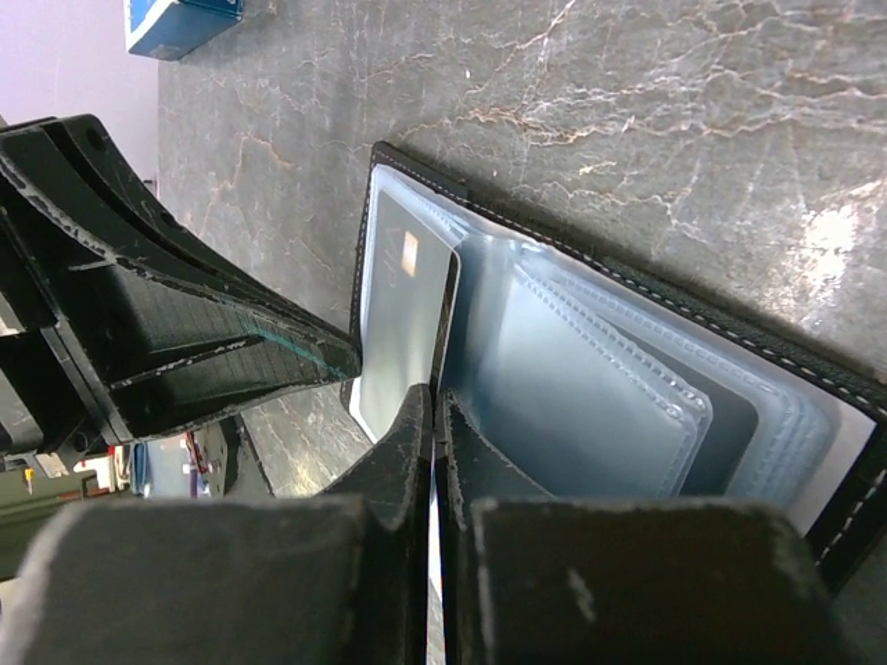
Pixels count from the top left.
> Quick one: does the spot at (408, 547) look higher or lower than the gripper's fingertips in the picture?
lower
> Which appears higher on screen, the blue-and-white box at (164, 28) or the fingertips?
the blue-and-white box at (164, 28)
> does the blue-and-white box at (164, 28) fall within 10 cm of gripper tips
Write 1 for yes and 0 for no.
0
